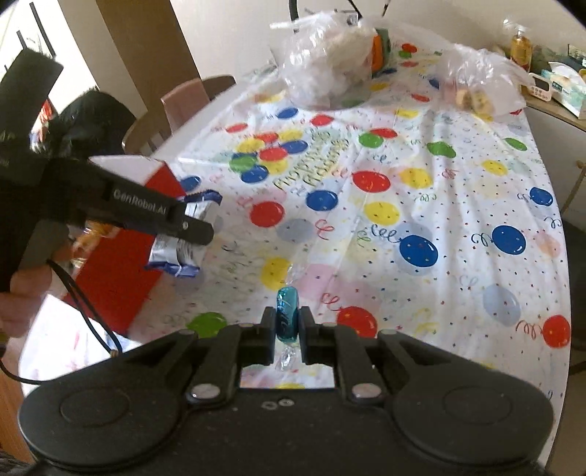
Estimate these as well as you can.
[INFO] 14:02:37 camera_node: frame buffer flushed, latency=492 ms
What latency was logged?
The logged latency was 492 ms.
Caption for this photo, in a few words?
Gripper over a balloon-print table
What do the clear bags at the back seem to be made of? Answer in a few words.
Thin clear plastic
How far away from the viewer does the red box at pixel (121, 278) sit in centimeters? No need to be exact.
28
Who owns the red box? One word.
Unknown
